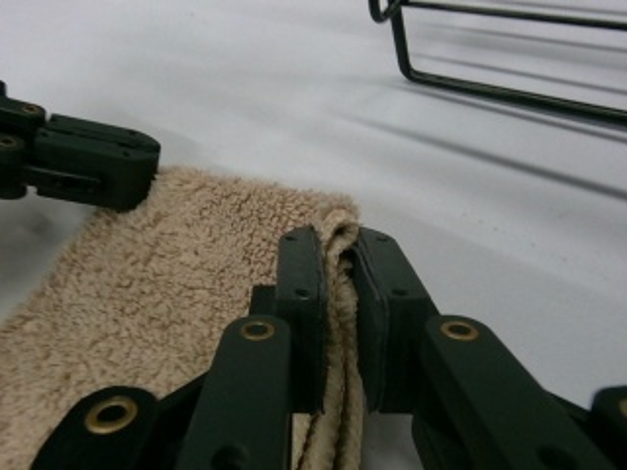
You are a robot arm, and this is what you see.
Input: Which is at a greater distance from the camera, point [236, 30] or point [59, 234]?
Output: point [236, 30]
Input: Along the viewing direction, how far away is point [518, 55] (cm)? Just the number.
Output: 15.7
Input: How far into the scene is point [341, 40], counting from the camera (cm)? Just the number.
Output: 19.0
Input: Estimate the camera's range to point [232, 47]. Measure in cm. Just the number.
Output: 21.2
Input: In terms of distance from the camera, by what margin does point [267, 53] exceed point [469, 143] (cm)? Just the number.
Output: 5.7
